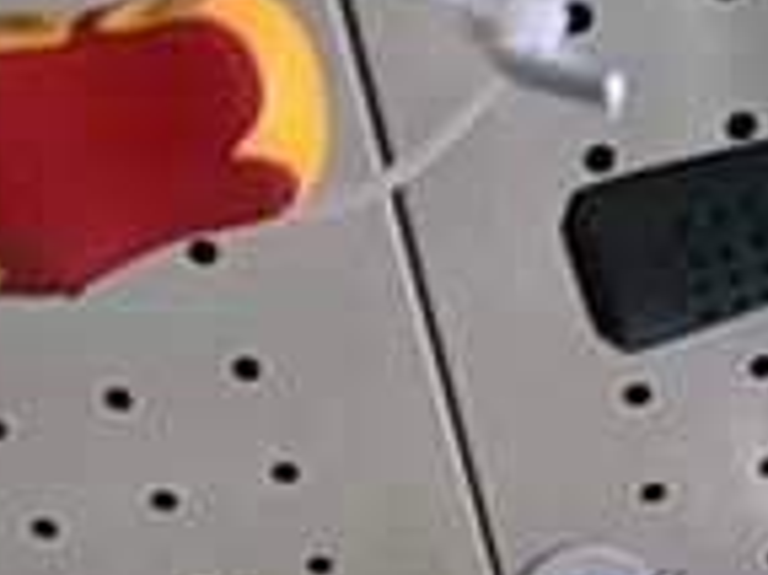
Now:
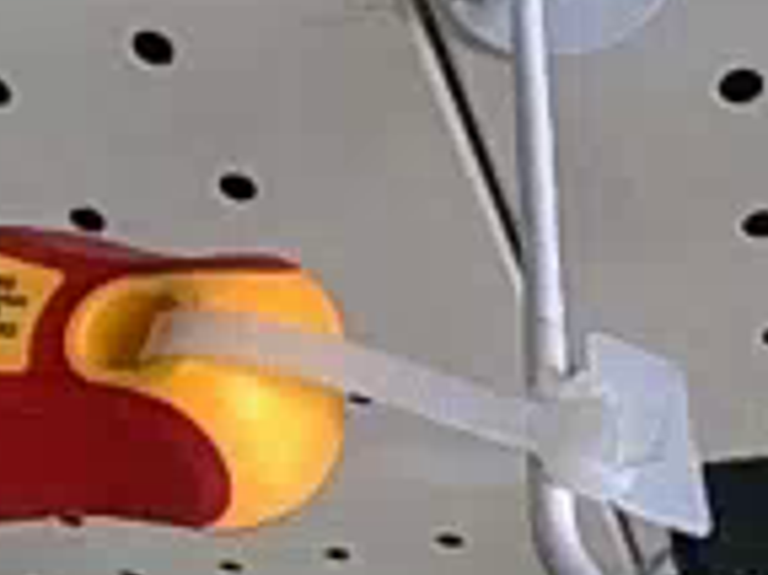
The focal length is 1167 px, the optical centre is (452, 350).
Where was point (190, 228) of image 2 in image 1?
hidden
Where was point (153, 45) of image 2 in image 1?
out of view
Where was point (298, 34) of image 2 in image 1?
out of view
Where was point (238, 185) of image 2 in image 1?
hidden
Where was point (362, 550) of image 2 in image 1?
out of view
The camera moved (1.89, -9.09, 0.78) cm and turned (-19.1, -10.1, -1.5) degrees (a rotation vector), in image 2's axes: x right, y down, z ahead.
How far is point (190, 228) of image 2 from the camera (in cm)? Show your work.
Match in image 1: hidden, so can't triangulate
Depth ≈ 20.4 cm
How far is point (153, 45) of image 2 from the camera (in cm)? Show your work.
Match in image 1: out of view, so can't triangulate
Depth ≈ 17.7 cm
